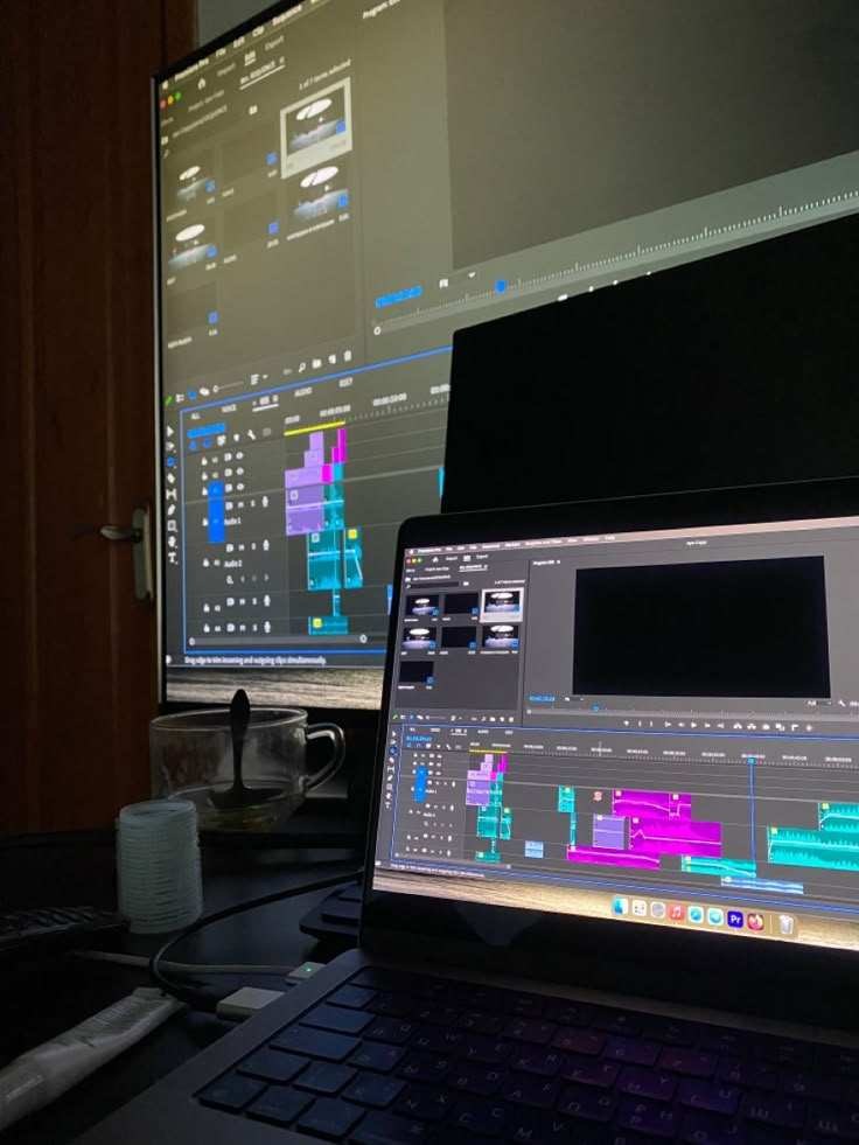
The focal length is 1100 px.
the white cable at 181,964 depth value:
0.490 m
the laptop keyboard key at 315,1044 distance from viewpoint:
0.394 m
measured distance the white cable at 181,964 to the mug handle at 335,755:
0.319 m
viewer distance to the glass mug:
0.742 m
depth offset pixel 493,449 relative to pixel 446,535:
0.098 m
the stack of white discs depth estimate:
0.560 m
